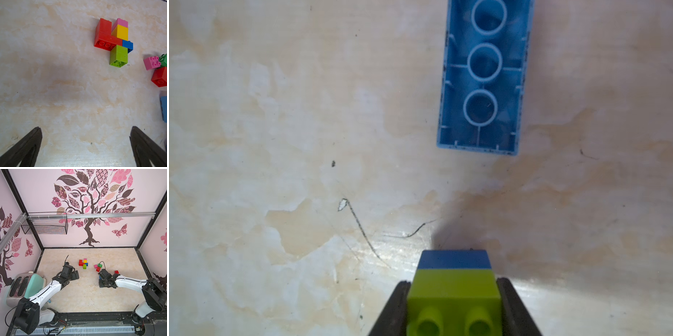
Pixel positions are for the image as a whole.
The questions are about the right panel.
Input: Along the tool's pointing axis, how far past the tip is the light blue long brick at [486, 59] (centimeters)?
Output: Approximately 4.0 centimeters.
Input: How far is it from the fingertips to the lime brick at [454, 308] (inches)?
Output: Around 0.7 inches, I'd say.
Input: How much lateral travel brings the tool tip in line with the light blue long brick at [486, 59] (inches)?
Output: 0.5 inches right.
